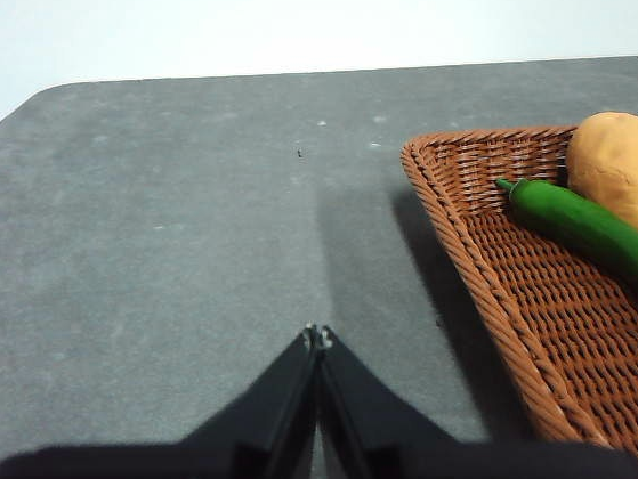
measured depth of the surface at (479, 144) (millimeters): 379
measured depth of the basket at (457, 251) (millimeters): 260
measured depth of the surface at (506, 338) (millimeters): 209
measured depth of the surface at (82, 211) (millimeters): 422
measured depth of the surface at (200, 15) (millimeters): 688
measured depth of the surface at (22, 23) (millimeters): 671
